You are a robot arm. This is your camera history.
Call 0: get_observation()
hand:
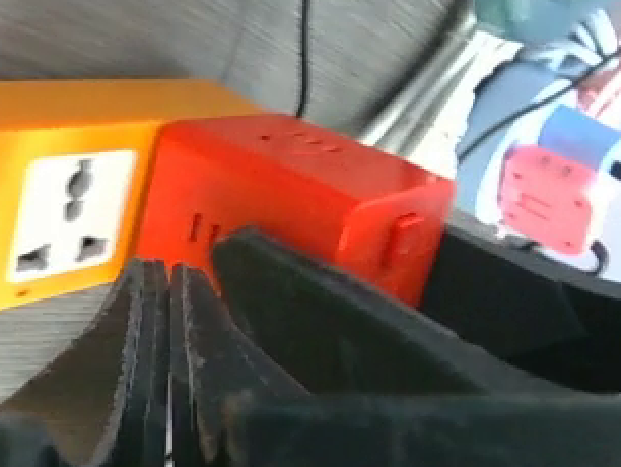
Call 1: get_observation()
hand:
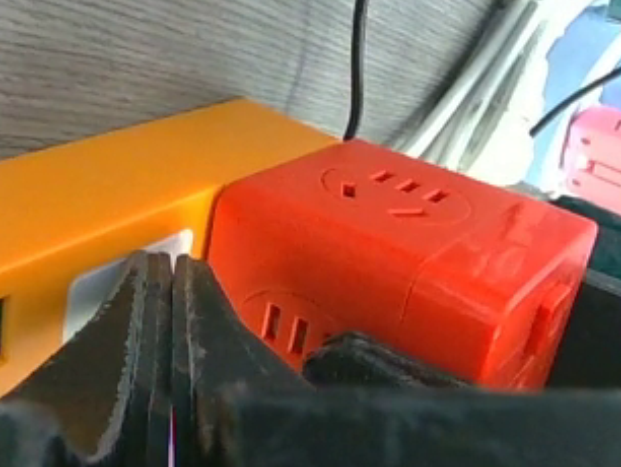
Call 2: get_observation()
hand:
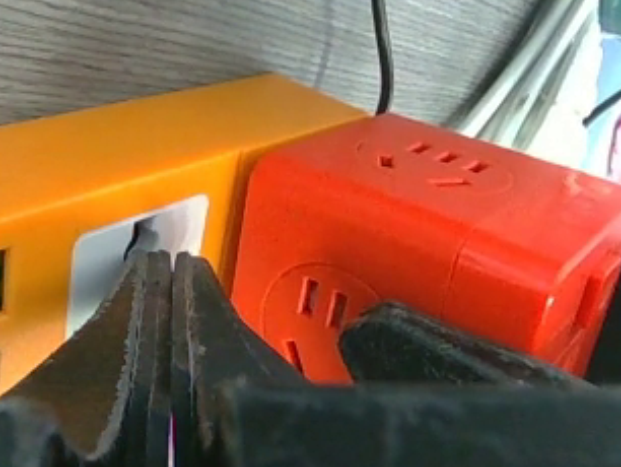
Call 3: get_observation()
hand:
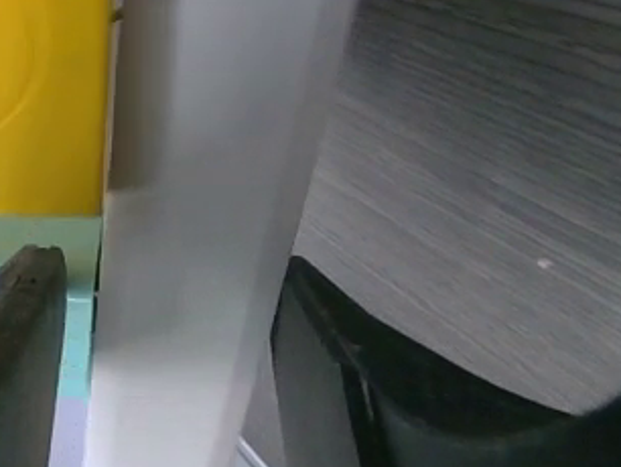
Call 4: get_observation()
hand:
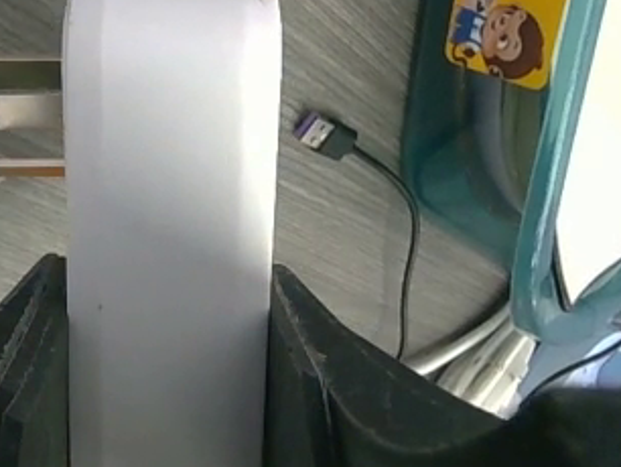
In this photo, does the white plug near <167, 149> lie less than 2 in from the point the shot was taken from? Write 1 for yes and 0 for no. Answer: 0
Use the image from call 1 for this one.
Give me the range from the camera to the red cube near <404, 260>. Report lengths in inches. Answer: About 5.7 in
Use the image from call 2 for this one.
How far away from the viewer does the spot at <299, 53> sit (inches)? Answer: About 8.5 in
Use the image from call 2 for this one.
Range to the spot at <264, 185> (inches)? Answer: About 6.2 in
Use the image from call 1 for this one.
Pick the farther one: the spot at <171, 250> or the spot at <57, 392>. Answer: The spot at <171, 250>
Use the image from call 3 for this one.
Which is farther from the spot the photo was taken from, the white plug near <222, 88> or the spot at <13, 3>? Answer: The white plug near <222, 88>
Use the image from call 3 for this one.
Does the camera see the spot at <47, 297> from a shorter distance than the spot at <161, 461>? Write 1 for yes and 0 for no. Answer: 1
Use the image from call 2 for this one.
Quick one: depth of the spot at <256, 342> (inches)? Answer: About 3.9 in
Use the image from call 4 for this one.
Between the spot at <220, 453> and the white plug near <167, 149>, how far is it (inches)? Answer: About 1.8 in
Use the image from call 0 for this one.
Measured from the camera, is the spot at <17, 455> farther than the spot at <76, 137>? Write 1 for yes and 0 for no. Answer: 0
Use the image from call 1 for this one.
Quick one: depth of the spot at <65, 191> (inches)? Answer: About 5.5 in
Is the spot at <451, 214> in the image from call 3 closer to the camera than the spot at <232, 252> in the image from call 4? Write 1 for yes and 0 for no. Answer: 0
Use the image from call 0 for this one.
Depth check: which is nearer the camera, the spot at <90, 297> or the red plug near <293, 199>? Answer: The red plug near <293, 199>
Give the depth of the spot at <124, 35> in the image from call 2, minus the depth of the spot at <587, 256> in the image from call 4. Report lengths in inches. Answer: -7.4 in
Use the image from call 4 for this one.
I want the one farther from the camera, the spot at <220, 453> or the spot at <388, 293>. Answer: The spot at <388, 293>
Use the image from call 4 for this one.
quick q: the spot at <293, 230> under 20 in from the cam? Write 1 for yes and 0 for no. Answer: 1
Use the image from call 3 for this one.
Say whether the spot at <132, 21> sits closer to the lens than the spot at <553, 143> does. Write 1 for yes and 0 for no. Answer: 1
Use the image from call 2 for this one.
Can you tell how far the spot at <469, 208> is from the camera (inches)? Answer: About 5.8 in
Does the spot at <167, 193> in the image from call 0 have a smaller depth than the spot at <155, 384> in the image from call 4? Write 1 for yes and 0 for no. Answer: 0
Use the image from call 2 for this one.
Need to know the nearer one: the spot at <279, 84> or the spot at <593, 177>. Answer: The spot at <593, 177>
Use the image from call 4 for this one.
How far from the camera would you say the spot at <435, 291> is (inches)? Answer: About 17.6 in
